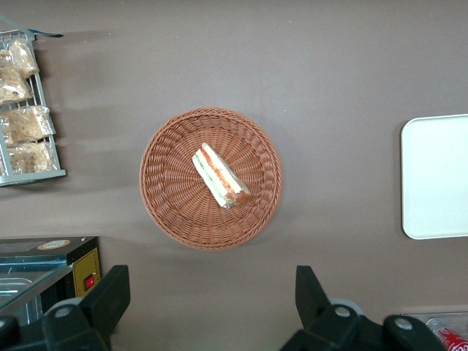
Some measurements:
- If the left arm grips the round reddish-brown wicker basket at (180, 205) across its width and the right arm grips the sandwich the same way, which arm's gripper is open narrower, right arm or left arm?
- right arm
- Suppose a half-photo thumbnail must include the tray at (434, 142). Which half, left or right, should it show?
- right
